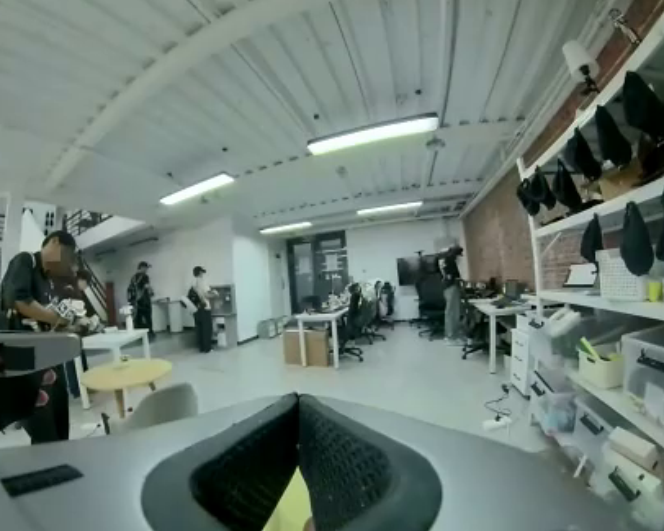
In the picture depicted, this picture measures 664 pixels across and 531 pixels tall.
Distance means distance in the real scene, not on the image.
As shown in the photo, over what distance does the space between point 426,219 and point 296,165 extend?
334.8 centimetres

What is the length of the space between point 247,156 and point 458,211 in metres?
4.528

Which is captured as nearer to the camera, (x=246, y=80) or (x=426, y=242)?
(x=246, y=80)

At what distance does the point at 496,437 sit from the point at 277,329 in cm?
501.4

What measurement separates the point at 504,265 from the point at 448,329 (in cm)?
136.9

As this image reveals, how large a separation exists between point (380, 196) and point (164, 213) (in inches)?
167.03

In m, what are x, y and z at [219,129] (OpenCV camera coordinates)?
(-1.148, -1.457, 2.289)

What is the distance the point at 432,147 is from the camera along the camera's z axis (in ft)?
7.696

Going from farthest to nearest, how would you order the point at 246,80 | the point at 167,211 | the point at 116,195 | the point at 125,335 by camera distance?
the point at 167,211 → the point at 116,195 → the point at 125,335 → the point at 246,80

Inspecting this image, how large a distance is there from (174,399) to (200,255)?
178.24 inches

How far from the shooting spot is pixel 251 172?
10.930ft

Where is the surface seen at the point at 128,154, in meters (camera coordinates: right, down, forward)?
(-2.364, -1.369, 2.244)

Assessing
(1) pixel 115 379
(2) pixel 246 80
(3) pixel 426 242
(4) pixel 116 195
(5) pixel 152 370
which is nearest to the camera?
(1) pixel 115 379

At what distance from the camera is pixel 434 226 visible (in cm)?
538.0

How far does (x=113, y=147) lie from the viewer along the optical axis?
2.045 metres

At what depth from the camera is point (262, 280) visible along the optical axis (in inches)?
222.52

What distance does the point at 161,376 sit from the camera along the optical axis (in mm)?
1174

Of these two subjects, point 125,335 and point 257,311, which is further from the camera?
point 257,311

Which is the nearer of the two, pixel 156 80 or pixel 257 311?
pixel 156 80

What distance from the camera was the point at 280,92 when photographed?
6.319 feet

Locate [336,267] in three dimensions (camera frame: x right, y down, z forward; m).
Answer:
(0.092, 0.034, 5.490)

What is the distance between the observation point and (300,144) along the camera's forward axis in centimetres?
282.2

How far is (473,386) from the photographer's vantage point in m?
2.301
